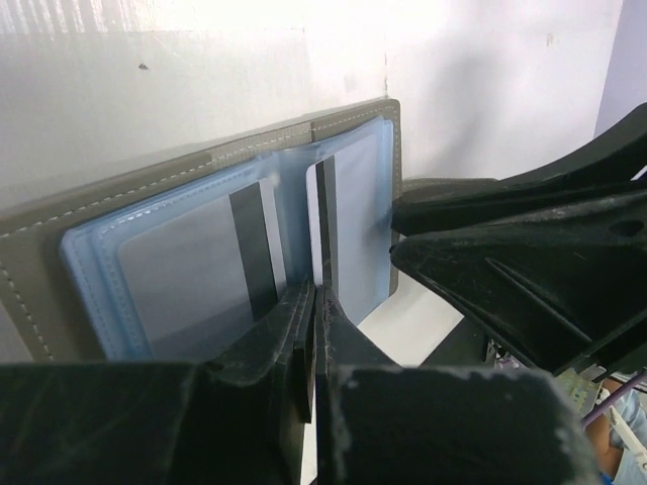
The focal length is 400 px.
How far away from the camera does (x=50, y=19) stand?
0.275ft

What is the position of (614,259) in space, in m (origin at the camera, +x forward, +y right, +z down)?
(0.139, 0.102, 0.005)

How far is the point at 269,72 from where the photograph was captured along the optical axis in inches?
5.06

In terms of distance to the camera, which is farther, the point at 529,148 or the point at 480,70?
the point at 529,148

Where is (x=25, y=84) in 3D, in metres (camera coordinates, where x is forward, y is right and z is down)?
(0.083, -0.064, -0.035)

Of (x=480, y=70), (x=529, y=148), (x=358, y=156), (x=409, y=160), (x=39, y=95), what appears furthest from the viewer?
(x=529, y=148)

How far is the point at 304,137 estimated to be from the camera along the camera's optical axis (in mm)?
147

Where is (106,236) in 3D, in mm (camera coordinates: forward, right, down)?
(99, -56, -2)

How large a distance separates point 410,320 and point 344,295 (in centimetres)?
10.0

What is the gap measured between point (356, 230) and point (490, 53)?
0.165 m

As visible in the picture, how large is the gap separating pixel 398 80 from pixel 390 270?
3.67 inches

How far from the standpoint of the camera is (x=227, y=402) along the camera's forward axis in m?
0.041

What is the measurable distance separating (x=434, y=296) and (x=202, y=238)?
7.75 inches

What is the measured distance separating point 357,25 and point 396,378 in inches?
6.10

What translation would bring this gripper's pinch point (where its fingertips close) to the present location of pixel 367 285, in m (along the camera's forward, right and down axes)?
(0.039, 0.023, 0.002)

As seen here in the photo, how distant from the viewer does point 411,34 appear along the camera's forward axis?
18.0 cm

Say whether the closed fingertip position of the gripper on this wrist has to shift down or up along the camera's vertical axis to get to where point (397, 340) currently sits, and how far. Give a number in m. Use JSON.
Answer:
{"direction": "down", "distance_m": 0.043}

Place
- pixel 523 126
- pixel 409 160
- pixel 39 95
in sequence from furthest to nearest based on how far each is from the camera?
pixel 523 126 → pixel 409 160 → pixel 39 95

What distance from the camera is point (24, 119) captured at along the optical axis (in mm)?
85

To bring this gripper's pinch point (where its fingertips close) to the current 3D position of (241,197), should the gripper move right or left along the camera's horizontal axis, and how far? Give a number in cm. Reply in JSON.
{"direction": "left", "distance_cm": 2.1}

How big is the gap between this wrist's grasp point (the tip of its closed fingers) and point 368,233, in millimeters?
42

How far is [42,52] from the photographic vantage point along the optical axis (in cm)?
8.4

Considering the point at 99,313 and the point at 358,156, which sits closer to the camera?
the point at 99,313

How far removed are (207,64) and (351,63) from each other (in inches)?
2.55

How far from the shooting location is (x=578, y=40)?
1.252 feet

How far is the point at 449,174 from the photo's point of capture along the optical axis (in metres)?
0.244

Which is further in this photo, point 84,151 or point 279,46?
point 279,46
